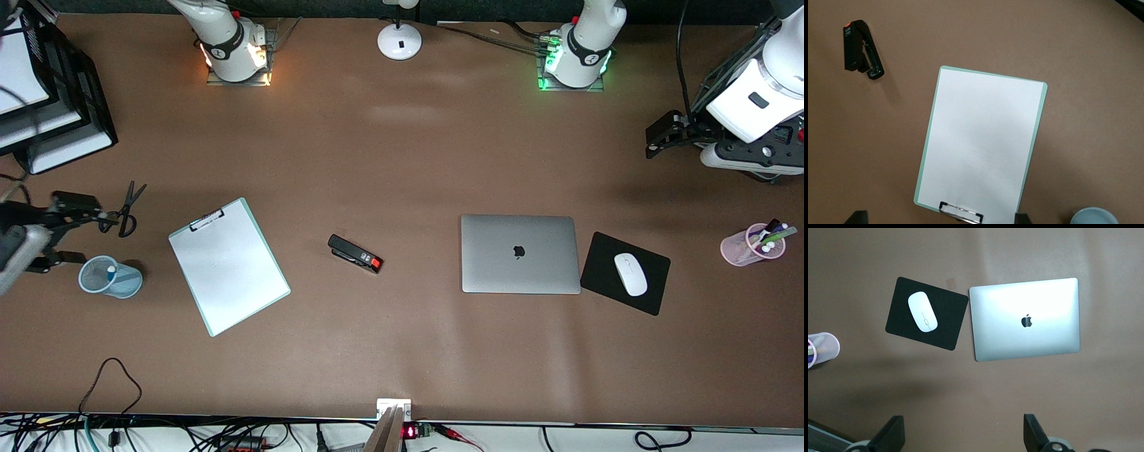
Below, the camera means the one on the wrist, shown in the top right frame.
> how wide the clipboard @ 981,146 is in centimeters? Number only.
22.0
